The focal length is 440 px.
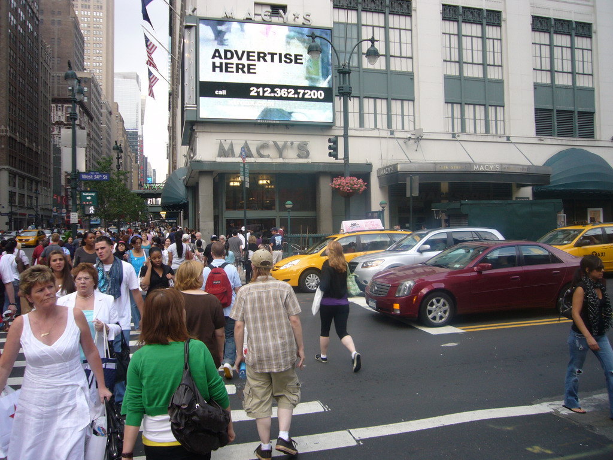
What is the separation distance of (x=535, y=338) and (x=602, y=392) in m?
2.31

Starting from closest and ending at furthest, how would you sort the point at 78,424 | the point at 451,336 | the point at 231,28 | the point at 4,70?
the point at 78,424 → the point at 451,336 → the point at 231,28 → the point at 4,70

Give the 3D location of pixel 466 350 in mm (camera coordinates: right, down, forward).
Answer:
(2566, 1923, 7105)

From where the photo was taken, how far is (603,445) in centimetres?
412

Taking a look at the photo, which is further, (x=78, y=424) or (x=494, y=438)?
(x=494, y=438)

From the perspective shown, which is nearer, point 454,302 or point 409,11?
point 454,302

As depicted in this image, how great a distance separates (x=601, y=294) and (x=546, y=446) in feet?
5.47

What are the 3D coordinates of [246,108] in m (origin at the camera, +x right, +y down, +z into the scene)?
(-3.21, -6.57, 23.91)

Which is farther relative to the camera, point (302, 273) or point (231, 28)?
point (231, 28)

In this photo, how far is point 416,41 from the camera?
89.6ft

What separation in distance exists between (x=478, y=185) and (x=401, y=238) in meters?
18.1

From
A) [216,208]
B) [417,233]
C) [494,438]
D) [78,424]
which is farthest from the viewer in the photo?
[216,208]

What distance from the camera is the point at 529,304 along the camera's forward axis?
8.96m

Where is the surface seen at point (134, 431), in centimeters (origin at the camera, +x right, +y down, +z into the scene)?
(-105, 123, 271)

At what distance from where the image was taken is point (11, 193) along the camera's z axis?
78875 millimetres

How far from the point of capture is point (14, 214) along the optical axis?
75.2m

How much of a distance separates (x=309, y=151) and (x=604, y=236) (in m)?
15.5

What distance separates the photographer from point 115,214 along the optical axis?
35250mm

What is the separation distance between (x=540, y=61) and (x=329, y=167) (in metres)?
16.5

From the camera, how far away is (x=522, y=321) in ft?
29.0

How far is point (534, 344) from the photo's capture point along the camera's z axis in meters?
7.35

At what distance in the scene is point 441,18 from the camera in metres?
27.7

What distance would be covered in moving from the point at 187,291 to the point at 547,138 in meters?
30.7
